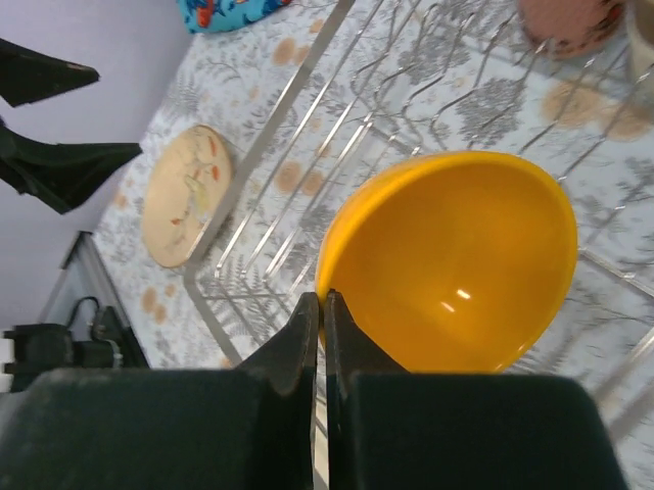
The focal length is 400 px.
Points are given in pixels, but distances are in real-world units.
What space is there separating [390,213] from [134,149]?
10.74 inches

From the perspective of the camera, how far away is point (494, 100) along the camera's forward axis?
340 millimetres

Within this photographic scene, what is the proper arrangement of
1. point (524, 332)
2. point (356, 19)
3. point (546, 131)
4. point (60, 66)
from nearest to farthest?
1. point (524, 332)
2. point (546, 131)
3. point (60, 66)
4. point (356, 19)

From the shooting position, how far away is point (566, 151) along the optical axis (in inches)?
11.77

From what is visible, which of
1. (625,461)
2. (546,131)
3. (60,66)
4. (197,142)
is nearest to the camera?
(625,461)

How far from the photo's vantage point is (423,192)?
166 millimetres

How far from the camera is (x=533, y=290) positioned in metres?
0.171

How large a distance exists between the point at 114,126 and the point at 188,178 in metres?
0.247

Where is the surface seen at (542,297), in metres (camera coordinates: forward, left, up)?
(0.168, -0.091, -0.020)

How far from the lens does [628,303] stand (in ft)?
0.850

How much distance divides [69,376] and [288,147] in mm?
457

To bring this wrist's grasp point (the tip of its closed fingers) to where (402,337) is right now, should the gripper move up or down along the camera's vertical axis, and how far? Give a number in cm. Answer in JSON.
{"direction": "down", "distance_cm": 2.2}

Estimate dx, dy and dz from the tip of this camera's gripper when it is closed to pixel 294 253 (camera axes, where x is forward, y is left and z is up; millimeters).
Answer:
(293, 34, 15)

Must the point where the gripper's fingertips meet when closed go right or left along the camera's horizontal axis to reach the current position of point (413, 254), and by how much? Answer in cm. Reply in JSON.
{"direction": "right", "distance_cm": 4.1}

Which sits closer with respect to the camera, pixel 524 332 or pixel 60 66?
pixel 524 332

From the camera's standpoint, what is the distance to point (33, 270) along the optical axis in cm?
78.0

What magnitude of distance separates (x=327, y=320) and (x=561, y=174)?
26.6 centimetres

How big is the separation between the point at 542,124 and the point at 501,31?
0.099m

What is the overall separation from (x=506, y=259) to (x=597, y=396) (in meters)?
0.157

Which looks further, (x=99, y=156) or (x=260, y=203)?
(x=260, y=203)

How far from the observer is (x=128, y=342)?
61.1cm

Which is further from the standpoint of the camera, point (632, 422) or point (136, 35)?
point (136, 35)

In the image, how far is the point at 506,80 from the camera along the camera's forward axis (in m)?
0.338

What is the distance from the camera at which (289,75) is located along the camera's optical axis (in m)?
0.506

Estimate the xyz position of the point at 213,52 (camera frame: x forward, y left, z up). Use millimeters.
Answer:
(631, 181, 312)

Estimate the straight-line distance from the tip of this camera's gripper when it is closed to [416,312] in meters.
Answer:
0.062

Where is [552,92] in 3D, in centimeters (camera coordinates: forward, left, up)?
(31.3, -17.7, 12.4)
